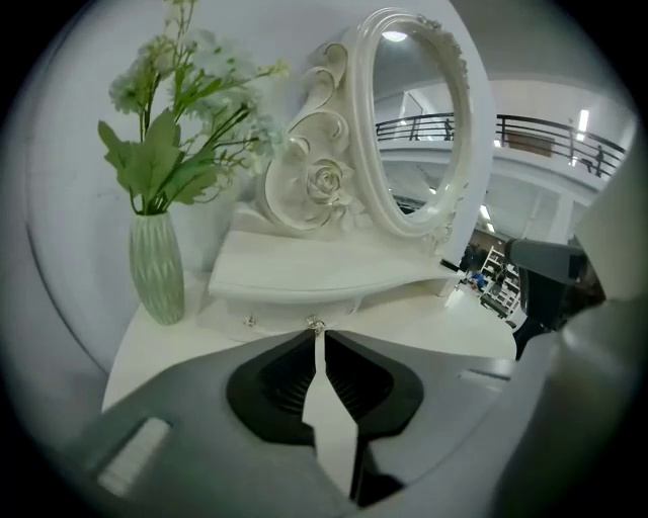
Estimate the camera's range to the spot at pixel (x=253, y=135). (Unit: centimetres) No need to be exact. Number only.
11
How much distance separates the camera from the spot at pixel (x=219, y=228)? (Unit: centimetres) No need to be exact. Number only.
21
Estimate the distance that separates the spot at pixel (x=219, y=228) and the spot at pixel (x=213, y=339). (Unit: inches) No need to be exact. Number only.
6
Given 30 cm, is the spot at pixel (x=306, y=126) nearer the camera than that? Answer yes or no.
Yes
